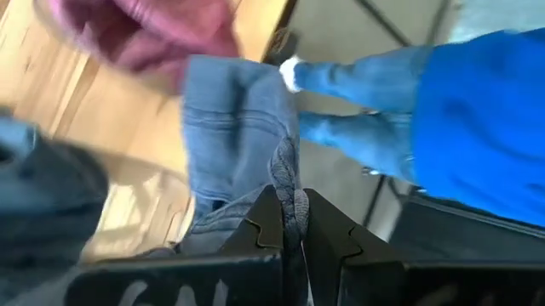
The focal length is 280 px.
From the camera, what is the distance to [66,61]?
13.79 inches

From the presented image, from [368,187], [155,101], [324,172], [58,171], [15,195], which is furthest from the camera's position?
[368,187]

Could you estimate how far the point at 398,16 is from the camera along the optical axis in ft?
6.038

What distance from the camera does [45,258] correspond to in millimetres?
260

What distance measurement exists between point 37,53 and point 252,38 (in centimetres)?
30.0

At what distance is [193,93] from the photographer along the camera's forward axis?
0.170m

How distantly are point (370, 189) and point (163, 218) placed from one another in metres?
1.778

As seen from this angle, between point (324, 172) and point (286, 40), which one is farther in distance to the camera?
point (324, 172)

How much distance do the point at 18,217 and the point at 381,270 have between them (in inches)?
11.41

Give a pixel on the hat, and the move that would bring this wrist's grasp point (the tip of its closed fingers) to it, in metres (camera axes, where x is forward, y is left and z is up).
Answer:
(243, 127), offset (0.052, 0.028, 0.035)

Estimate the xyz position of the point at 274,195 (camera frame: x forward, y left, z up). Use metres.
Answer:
(0.096, 0.000, -0.014)

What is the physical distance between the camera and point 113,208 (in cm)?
40.2

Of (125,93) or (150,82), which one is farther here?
(125,93)

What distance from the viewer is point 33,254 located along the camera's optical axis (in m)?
0.249

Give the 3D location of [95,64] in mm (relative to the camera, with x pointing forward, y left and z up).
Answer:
(366, 240, 123)

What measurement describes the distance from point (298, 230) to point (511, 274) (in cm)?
6.1

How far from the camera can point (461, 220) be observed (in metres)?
1.691

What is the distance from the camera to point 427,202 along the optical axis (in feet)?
6.175
